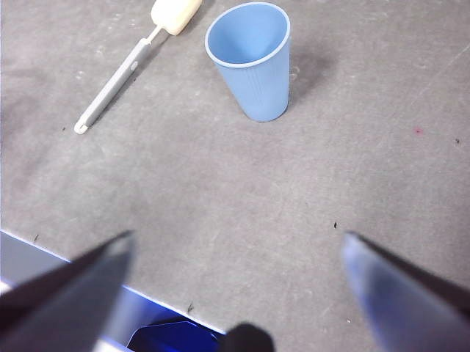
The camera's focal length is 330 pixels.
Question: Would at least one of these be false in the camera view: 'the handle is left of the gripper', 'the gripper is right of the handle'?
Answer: no

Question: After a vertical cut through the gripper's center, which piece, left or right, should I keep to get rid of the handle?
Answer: right

